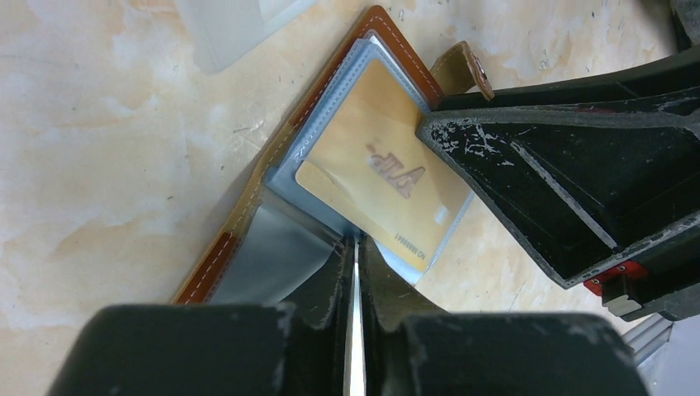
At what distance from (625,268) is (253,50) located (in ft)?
0.466

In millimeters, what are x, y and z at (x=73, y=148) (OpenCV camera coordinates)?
(-75, -13, 94)

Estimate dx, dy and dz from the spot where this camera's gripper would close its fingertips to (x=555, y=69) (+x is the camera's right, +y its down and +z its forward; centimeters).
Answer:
(12.5, -10.0, 7.2)

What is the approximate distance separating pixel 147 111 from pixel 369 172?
3.01 inches

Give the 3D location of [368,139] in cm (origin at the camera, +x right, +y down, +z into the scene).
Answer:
(0.5, -2.2, 13.5)

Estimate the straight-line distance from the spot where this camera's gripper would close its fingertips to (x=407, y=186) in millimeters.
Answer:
32

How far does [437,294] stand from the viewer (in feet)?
0.655

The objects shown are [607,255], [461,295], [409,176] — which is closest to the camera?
[607,255]

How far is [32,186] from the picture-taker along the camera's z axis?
91 mm

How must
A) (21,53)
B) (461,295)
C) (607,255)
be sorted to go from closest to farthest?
(21,53), (607,255), (461,295)

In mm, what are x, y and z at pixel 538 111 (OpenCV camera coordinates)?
(60, -28, 116)

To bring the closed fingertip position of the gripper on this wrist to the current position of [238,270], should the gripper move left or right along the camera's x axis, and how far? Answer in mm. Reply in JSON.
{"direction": "left", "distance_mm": 41}

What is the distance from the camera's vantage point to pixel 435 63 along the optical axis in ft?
0.525

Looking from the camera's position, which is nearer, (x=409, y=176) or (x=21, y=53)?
(x=21, y=53)

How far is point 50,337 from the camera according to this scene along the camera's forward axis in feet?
0.328

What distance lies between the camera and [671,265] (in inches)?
4.42

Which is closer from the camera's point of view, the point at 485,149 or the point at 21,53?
the point at 21,53

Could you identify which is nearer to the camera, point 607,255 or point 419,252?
point 607,255

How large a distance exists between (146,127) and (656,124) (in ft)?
0.467

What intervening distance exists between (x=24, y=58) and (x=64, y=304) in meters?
0.066

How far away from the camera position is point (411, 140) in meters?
0.147

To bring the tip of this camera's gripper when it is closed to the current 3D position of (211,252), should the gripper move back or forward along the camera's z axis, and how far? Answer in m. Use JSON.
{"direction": "back", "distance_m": 0.030}

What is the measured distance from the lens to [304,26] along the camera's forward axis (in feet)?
0.405

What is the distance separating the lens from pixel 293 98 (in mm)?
127

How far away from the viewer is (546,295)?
0.282 metres

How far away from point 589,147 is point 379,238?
81 mm

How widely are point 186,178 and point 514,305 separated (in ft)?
0.776
